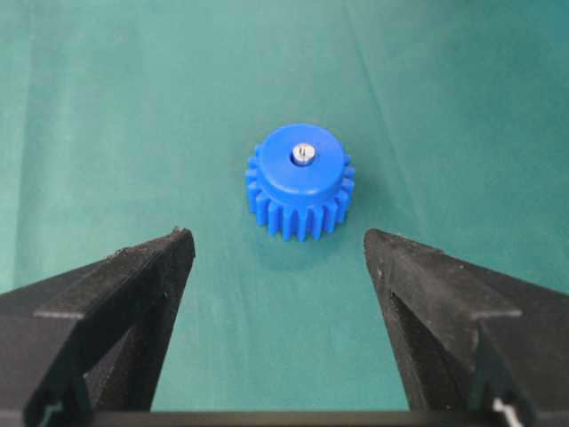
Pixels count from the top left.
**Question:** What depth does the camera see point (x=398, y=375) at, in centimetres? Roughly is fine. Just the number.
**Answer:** 31

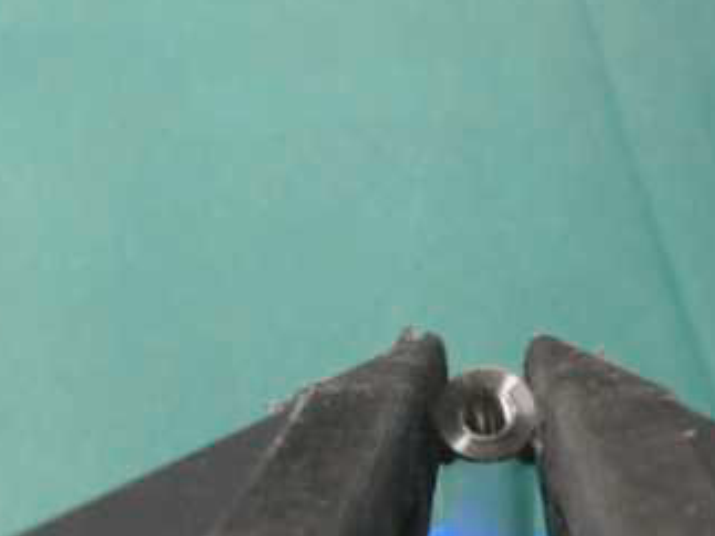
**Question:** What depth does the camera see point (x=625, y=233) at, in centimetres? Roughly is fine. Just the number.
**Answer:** 33

